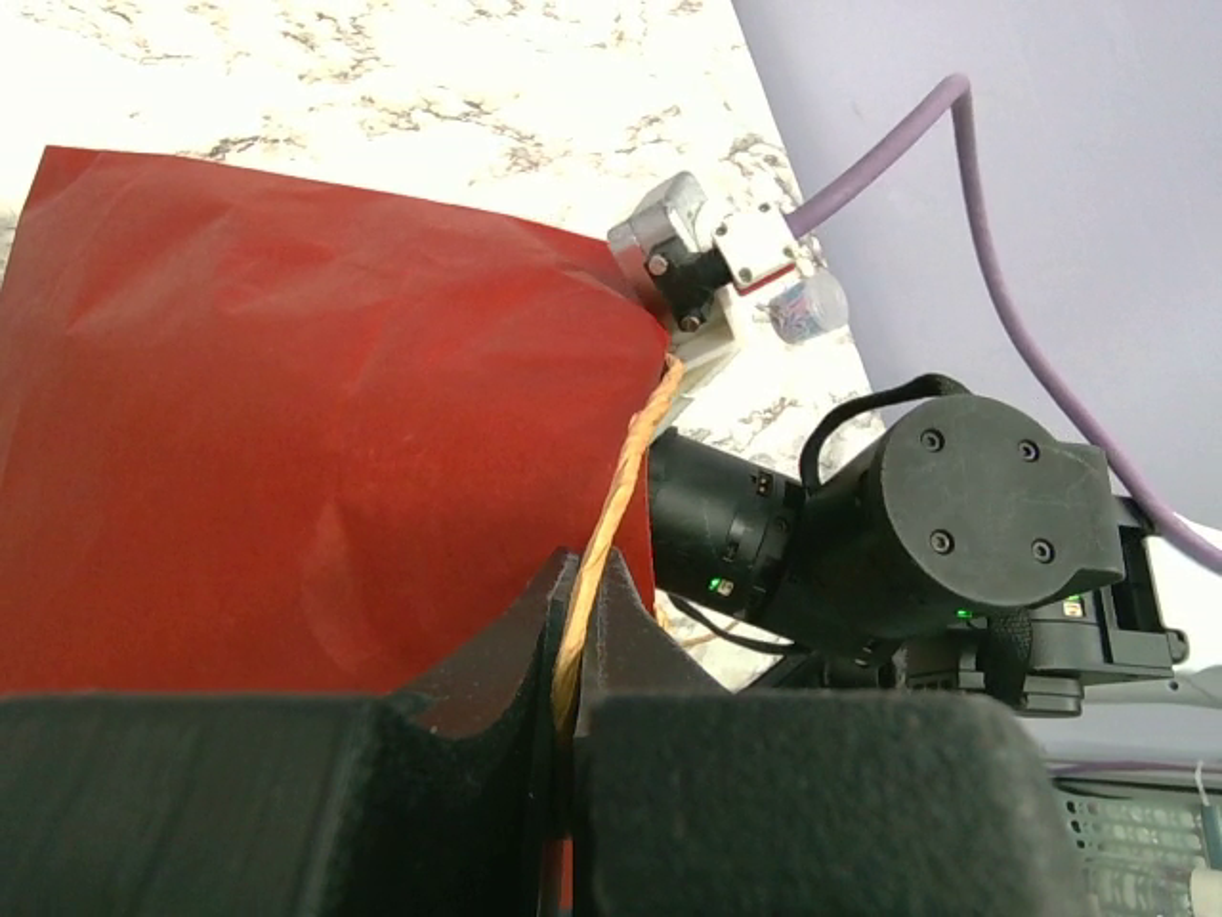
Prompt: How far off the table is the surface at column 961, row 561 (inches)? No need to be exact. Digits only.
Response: 13

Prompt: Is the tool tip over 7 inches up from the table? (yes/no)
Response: Yes

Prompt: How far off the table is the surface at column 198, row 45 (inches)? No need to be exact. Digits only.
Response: 0

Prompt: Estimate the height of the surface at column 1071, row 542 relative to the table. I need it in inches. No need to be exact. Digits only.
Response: 14

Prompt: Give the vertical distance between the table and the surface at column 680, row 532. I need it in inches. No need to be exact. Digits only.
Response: 10

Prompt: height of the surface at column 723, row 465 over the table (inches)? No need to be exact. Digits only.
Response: 10

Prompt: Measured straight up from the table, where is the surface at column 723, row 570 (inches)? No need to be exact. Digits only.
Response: 10

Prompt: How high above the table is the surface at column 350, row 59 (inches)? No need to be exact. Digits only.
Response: 0

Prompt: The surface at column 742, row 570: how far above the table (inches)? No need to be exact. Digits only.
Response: 10

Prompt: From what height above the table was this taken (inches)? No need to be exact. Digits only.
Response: 17

